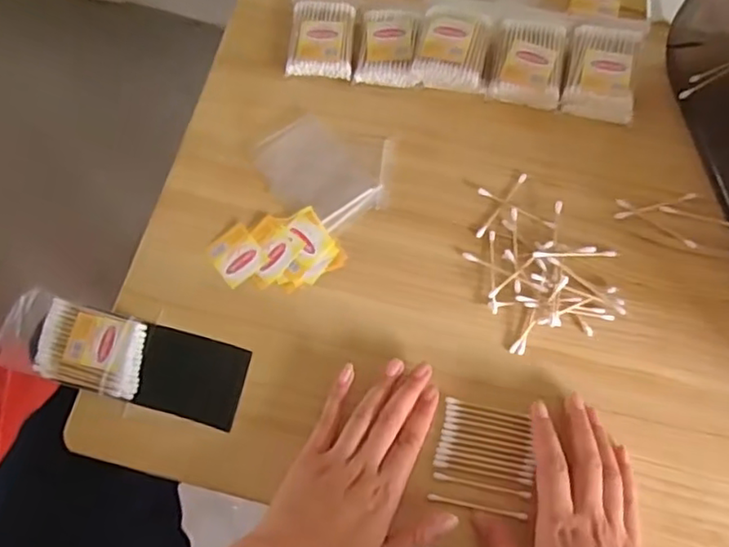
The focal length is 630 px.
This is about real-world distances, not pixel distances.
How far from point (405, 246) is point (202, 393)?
0.198m

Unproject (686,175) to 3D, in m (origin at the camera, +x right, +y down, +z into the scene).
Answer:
(0.271, -0.083, 0.532)

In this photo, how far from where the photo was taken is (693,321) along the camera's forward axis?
0.489 m

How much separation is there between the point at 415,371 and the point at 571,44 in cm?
31.4

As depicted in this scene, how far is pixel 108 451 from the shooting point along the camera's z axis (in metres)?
0.473

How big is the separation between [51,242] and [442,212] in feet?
2.932

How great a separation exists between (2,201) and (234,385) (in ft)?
2.767

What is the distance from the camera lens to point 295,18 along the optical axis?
1.920 feet

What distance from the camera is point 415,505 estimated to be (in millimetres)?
444

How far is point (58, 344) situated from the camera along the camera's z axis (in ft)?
1.573

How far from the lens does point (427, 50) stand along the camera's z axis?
1.793 feet

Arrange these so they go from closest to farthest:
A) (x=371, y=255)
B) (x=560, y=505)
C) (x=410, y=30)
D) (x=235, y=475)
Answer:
(x=560, y=505) → (x=235, y=475) → (x=371, y=255) → (x=410, y=30)

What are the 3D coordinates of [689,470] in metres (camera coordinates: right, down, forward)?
(0.233, 0.141, 0.454)

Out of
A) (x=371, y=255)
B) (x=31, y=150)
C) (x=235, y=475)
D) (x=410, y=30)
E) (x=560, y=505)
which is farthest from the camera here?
(x=31, y=150)

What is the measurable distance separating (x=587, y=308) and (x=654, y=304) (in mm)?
53

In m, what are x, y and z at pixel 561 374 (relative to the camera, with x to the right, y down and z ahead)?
(0.148, 0.076, 0.476)

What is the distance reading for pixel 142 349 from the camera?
1.620 feet

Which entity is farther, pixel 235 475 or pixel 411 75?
pixel 411 75

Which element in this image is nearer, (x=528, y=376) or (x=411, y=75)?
(x=528, y=376)

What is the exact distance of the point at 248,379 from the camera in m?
0.486

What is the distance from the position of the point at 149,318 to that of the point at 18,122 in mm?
843

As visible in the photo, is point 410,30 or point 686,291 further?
point 410,30

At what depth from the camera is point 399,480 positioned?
17.05 inches
